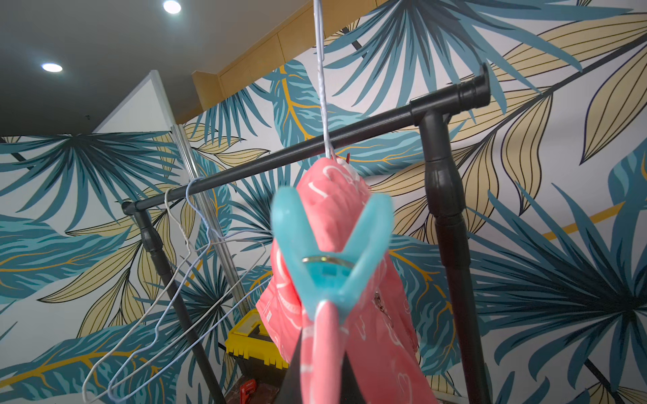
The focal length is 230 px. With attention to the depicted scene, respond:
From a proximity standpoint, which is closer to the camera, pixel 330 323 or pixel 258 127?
pixel 330 323

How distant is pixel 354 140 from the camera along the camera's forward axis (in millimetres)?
247

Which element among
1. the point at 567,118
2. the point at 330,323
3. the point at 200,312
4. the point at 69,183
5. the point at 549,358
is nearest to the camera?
the point at 330,323

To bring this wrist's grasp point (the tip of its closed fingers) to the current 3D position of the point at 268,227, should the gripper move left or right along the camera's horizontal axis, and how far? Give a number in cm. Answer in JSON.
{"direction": "left", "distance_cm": 18.2}

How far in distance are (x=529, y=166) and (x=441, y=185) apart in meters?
0.385

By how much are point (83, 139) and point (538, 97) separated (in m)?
1.095

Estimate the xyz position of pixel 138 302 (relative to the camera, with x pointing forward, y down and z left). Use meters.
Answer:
(0.702, 0.301, 0.556)

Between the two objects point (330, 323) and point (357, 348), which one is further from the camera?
point (357, 348)

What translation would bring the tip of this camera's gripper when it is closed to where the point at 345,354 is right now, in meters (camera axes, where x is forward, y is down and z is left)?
(-0.021, -0.003, -0.008)

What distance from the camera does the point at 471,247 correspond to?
534 mm

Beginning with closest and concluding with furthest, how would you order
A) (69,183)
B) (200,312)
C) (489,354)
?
(489,354), (69,183), (200,312)

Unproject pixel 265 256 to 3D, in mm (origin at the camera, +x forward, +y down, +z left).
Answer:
(880, 210, 203)

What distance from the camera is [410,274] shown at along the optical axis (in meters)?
0.623

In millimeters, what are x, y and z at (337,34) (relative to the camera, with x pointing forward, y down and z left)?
(555, -373, -49)

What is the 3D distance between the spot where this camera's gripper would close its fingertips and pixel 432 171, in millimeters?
177

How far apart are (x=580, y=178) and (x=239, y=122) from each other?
2.763 feet

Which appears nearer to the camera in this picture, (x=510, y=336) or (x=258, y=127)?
(x=510, y=336)

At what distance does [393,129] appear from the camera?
22.8 centimetres

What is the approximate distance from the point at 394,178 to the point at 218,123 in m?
0.621

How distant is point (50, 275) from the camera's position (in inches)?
22.10

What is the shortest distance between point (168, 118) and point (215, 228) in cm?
54.3

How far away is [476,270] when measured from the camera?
541 mm

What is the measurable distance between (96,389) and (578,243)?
1.171 metres

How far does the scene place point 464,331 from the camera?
0.789 feet

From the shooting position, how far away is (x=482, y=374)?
248mm

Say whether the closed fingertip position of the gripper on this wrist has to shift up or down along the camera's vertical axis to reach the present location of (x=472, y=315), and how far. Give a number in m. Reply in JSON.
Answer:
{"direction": "down", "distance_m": 0.062}

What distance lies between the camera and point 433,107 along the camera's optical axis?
20.2cm
